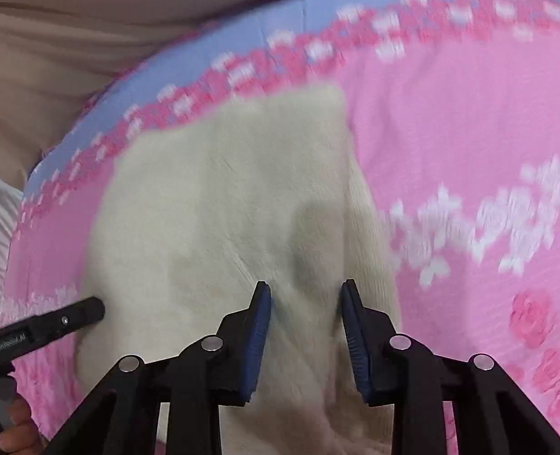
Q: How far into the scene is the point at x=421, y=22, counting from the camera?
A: 23.3 cm.
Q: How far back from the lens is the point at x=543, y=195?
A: 13.1 cm.
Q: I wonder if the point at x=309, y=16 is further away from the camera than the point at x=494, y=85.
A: Yes.
